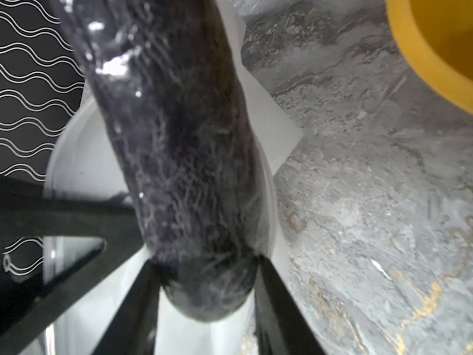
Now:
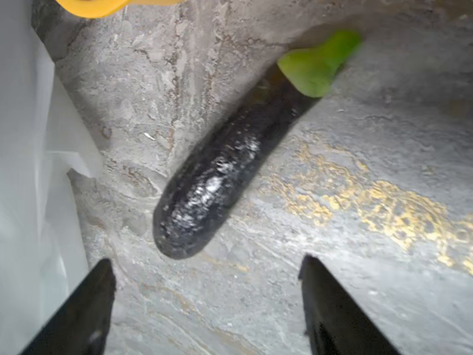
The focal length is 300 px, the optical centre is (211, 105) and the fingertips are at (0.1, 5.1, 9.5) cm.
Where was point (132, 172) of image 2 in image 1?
[326, 298]
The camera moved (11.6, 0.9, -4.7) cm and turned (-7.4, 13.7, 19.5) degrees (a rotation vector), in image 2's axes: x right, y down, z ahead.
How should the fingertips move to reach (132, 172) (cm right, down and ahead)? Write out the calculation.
In image 1: (326, 298)
Lens distortion: small
Without the rotation = (326, 298) rotated by (7.4, -13.7, -19.5) degrees = (289, 205)
Shift in x = 289 - 132 = 157 px
Pixels from centre = 289 - 211 = 78 px
Depth = (focal length × move right - pixels from centre × move ahead) / shift = (300 × 11.6 - 78 × (-4.7)) / 157 = (3480 - (-366.6)) / 157 = 3846.6 / 157 = 24.5 cm
Right of the camera ≈ -6.4 cm
Down from the camera ≈ 5.1 cm
Offset = (right, down, depth) - fingertips = (-6.4, 5.1, 24.5) - (0.1, 5.1, 9.5) = (-6.5, 0.0, 15.0) cm
Between the fingers? no
